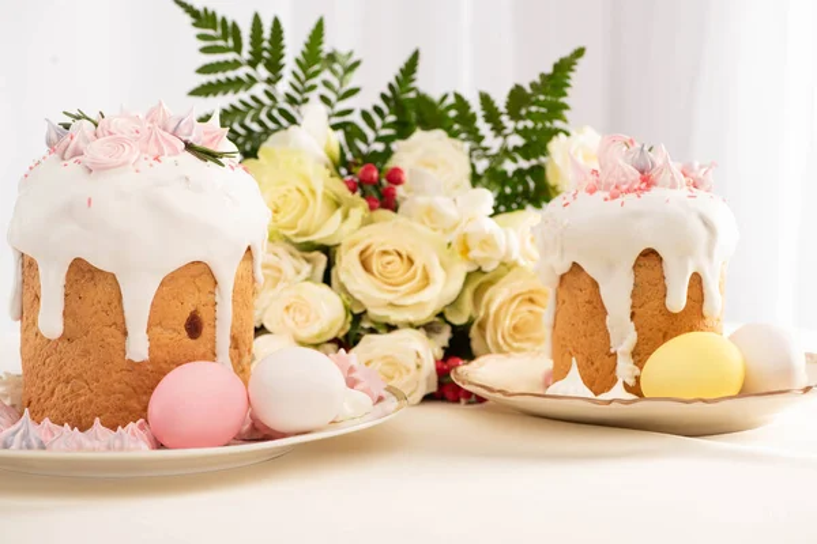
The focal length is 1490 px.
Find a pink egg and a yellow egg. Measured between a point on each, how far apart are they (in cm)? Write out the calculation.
Pink egg: pixel (198, 405), depth ≈ 77.9 cm
Yellow egg: pixel (695, 367), depth ≈ 88.3 cm
Difference in the image plane ≈ 28.0 cm
Depth difference = 88.3 - 77.9 = 10.4 cm
Straight-line distance = √(difference in the image plane² + depth difference²) = √(28.0² + 10.4²) = 29.9 cm
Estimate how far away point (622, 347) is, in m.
0.939
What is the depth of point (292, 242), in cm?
107.3
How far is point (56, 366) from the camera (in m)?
0.839
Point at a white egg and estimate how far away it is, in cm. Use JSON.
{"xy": [296, 391], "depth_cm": 79.4}
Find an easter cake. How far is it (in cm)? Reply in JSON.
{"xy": [131, 261], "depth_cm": 81.3}
